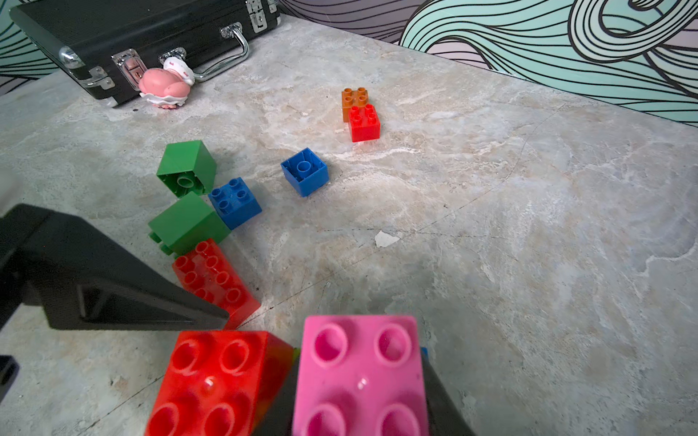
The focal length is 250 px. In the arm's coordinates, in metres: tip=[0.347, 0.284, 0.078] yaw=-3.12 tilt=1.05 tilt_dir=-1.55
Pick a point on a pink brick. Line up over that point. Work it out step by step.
Pink brick: at (358, 358)
Going straight down, the gripper lands at: (357, 355)
Gap right in the picture: about 0.000 m
Gap up in the picture: about -0.004 m
Picture right, in the arm's axes = (cos(yaw), sin(yaw)) = (cos(-3.12), sin(-3.12)) = (-1.000, -0.022)
Picture up, in the arm's axes = (-sin(yaw), cos(yaw)) = (0.022, -1.000)
Move = gap right * picture right + gap up * picture up = 0.000 * (-1.000, -0.022) + (-0.004) * (0.022, -1.000) = (0.000, 0.004) m
New position = tip + move = (0.347, 0.284) + (0.000, 0.004) = (0.347, 0.288) m
Length of the move = sqrt(0.000^2 + 0.004^2) = 0.004 m
Already lined up (within 0.02 m)? 0.004 < 0.02, so yes
